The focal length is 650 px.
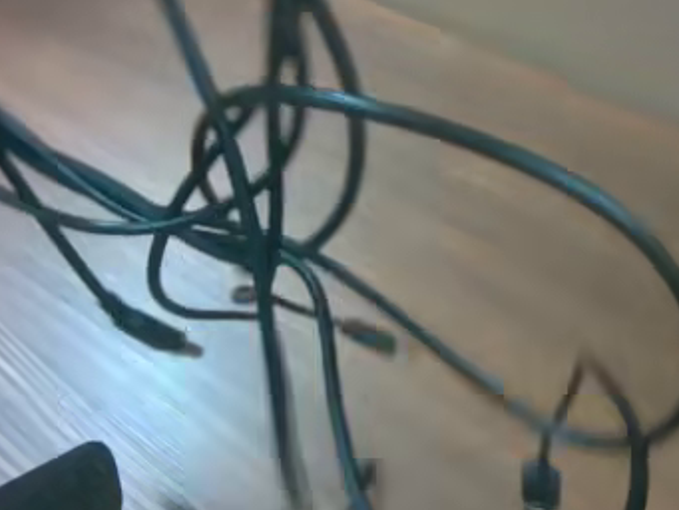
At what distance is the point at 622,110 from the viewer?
60.9 cm

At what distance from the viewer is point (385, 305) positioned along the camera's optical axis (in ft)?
1.60

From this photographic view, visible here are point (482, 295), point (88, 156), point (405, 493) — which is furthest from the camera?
point (88, 156)

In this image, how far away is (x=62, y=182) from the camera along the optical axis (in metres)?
0.59

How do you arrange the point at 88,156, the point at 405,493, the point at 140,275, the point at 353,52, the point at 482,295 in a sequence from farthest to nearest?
the point at 353,52
the point at 88,156
the point at 140,275
the point at 482,295
the point at 405,493

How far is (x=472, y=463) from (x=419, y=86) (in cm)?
38.5

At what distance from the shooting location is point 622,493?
388 millimetres

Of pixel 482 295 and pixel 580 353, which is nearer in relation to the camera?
pixel 580 353

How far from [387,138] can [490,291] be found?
0.19 meters

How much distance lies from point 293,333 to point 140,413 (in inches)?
4.41

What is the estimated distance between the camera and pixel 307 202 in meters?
0.56

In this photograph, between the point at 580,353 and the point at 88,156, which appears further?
the point at 88,156

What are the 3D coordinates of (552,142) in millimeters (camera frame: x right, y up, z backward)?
(202, 106, -586)

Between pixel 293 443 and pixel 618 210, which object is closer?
pixel 293 443

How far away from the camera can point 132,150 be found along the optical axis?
607 mm

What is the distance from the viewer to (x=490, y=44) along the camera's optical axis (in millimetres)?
682

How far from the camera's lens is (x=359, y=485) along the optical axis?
1.336 feet

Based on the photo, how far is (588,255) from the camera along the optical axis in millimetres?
503

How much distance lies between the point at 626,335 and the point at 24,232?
1.565 ft

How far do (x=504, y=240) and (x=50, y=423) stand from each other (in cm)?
34.9

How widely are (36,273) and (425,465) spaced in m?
0.33

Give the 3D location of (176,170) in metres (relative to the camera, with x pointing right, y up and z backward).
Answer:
(-0.139, 0.074, -0.587)

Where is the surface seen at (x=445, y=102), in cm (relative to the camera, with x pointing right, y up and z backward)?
(10.6, 15.1, -63.0)
